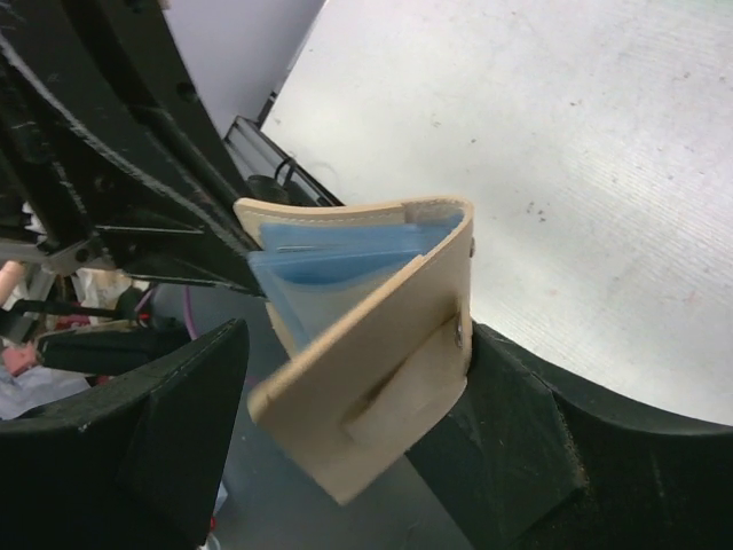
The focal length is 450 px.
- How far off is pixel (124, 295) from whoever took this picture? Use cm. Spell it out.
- Eighty-six centimetres.
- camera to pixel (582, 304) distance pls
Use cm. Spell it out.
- Thirty-eight centimetres.
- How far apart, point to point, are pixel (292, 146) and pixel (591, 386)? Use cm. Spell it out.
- Sixty-one centimetres.
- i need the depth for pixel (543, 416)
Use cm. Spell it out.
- Eight centimetres.
